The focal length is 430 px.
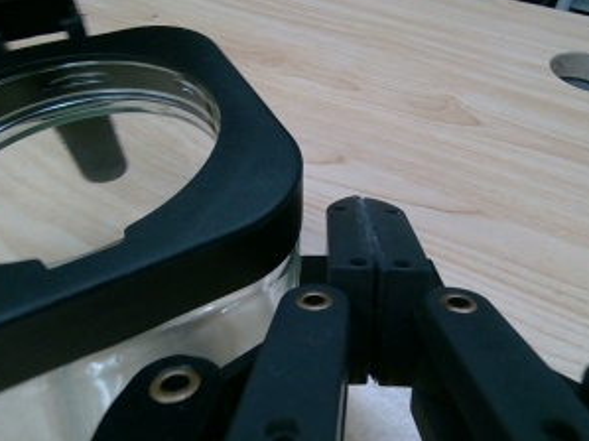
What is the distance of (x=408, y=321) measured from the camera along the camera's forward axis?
78 millimetres

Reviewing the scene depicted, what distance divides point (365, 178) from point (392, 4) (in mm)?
192

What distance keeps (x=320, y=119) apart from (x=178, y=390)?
182 millimetres

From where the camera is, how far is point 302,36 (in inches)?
11.18

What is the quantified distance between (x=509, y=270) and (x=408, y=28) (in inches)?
7.89

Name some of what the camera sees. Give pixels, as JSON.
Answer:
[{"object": "black collar", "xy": [205, 229]}]

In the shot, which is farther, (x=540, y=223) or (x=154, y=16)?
(x=154, y=16)

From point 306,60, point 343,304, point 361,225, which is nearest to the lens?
point 343,304

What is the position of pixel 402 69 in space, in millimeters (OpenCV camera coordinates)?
(66, -91, 254)

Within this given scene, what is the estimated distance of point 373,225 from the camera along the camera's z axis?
0.096m

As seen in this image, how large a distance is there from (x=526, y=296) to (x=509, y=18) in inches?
9.37

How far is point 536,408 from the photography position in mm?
48

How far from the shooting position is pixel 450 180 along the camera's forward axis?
0.629 feet

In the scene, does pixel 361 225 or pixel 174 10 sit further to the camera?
pixel 174 10

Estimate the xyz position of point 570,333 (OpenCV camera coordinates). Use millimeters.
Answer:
(96, 40, 141)

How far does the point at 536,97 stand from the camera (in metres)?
0.232

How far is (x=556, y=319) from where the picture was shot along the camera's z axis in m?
0.145

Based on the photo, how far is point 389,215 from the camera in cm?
10.2
